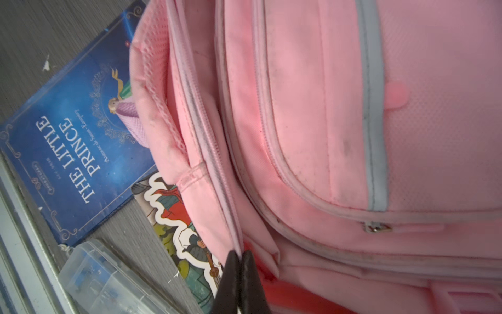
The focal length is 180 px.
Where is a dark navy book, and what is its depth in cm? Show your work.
Pixel: (75, 155)
Edges: (56, 74), (148, 173)
Span in pixels = sqrt((148 - 56)^2 + (173 - 74)^2) = 135 px
Physical span ≈ 14.7 cm
Distance = focal length * physical span / span in pixels = 180 * 14.7 / 135 = 19.6 cm
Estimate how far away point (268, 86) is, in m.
0.10
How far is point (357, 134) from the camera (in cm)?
9.0
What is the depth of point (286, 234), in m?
0.11
